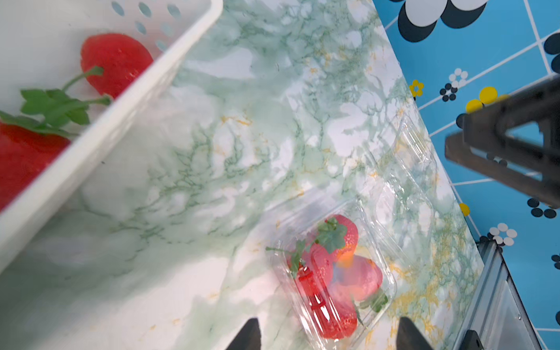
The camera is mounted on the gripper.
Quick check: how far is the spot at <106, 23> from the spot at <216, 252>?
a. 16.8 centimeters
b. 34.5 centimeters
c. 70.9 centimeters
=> a
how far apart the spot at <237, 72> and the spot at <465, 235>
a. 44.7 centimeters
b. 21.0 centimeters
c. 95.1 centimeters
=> a
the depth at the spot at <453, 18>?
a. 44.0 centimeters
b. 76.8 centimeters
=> a
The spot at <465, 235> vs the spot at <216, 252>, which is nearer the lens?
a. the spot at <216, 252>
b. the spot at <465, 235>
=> a
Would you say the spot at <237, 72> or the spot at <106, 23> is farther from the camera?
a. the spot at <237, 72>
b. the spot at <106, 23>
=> a
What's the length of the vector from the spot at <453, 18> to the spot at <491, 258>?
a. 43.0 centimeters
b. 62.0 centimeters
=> a
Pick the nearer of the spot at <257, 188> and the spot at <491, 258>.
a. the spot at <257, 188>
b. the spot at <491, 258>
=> a
